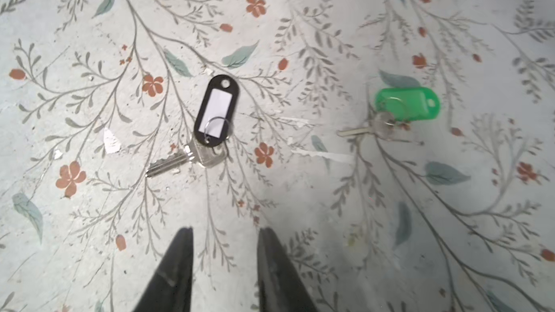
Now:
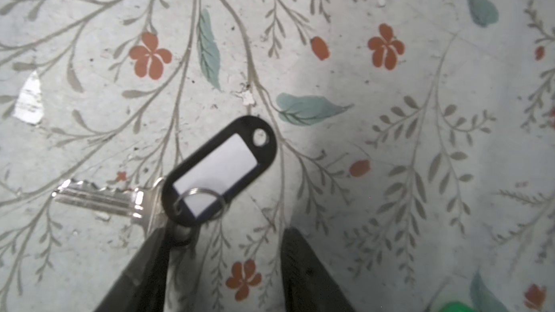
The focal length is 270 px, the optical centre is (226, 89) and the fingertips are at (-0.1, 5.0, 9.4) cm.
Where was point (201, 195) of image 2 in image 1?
[215, 122]
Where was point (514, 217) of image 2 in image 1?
[376, 33]
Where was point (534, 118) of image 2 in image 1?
out of view
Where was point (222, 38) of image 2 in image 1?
[180, 54]
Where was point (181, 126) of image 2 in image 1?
[186, 104]
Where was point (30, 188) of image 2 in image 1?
[133, 181]
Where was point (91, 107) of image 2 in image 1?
[140, 125]
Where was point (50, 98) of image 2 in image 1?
[119, 134]
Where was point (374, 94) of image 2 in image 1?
[265, 28]
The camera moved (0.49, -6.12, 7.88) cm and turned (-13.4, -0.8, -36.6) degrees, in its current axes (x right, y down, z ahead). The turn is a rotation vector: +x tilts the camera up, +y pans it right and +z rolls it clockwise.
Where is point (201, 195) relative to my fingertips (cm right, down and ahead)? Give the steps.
In image 1: (215, 122)
Lens distortion: small
Without the rotation = (215, 122) rotated by (13.4, 0.8, 36.6) degrees = (221, 51)
Disparity in y = 51 − 195 = -144 px
Pixels from centre = 51 − 89 = -38 px
Depth = (focal length × move down − pixels from centre × move ahead) ÷ disparity = (270 × (-6.12) − (-38) × 7.88) ÷ (-144) = (-1652.4 − (-299.44)) ÷ (-144) = -1352.96 ÷ (-144) = 9.4 cm
Right of the camera ≈ -0.9 cm
Down from the camera ≈ 3.5 cm
From the fingertips = (right, down, depth) − fingertips = (-0.9, 3.5, 9.4) − (-0.1, 5.0, 9.4) = (-0.8, -1.5, 0.0) cm
Between the fingers? maybe
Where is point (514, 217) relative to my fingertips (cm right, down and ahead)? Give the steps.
In image 1: (376, 33)
Lens distortion: small, but non-square pixels can throw off triangulation
Depth by eye ≈ 12.2 cm
Right of the camera ≈ 13.1 cm
Down from the camera ≈ 5.4 cm
From the fingertips = (right, down, depth) − fingertips = (13.1, 5.4, 12.2) − (-0.1, 5.0, 9.4) = (13.2, 0.4, 2.8) cm
Between the fingers? no
